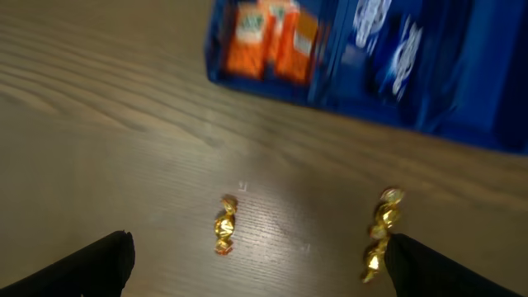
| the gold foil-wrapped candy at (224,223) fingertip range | 7.3 in |
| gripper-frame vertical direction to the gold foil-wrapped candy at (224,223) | down |
